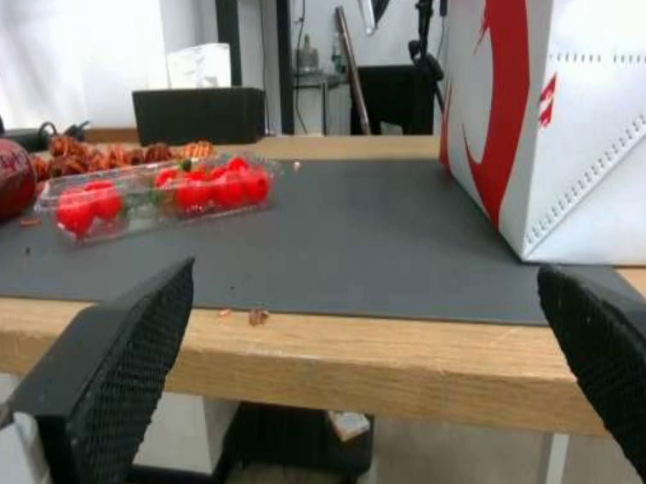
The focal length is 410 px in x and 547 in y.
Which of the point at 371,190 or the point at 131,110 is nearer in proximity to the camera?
the point at 371,190

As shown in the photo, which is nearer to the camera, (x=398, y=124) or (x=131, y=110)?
(x=131, y=110)

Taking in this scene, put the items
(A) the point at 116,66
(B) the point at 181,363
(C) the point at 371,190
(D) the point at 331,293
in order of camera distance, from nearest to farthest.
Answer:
(B) the point at 181,363, (D) the point at 331,293, (C) the point at 371,190, (A) the point at 116,66

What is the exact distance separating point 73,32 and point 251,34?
446 mm

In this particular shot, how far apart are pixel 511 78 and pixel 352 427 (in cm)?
103.2

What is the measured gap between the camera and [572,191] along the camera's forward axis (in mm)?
257

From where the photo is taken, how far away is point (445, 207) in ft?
1.262

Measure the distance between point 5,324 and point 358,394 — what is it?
20.7 centimetres

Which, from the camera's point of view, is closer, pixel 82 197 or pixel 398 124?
pixel 82 197

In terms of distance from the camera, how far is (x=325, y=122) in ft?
6.359

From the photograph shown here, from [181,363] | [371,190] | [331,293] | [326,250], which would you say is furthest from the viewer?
[371,190]

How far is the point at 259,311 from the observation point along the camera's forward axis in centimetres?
23.2

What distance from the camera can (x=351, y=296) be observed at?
24.7 cm

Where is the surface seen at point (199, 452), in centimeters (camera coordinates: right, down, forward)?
(-34.2, 44.0, 113.8)

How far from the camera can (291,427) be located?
124.9 centimetres

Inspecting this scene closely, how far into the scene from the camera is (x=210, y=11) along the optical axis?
1.039 m

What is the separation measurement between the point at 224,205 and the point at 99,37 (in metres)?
0.644

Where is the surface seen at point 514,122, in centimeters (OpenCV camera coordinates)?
(12.9, -6.1, 27.7)

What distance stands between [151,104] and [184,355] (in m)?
0.660

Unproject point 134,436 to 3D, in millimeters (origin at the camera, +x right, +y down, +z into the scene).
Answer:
(-40, 31, 87)

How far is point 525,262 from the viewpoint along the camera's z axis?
0.271 m

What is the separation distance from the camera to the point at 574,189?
0.256 metres

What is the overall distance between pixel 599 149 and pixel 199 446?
1123 millimetres
